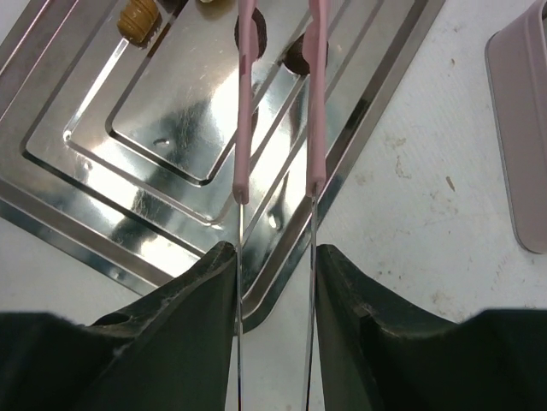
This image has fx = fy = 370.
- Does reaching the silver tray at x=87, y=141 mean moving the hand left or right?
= left
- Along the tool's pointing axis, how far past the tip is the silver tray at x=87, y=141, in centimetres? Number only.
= 12.7
